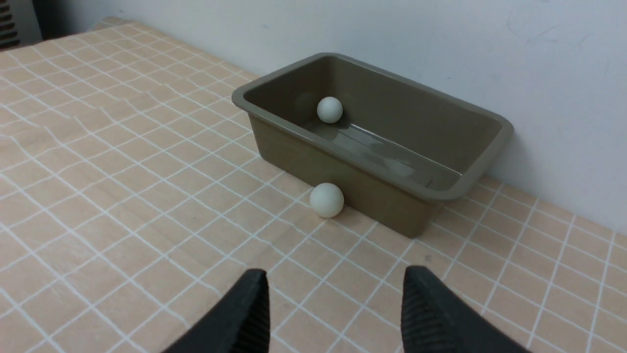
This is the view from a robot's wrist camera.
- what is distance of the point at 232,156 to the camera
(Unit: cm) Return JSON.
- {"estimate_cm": 60.0}
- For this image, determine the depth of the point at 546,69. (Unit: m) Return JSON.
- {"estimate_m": 0.538}
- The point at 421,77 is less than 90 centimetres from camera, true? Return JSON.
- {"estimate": true}
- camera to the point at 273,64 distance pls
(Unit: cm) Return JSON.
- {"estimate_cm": 78.5}
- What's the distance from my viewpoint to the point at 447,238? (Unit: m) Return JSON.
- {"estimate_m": 0.526}
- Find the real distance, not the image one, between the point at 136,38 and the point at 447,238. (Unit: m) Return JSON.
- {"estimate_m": 0.726}
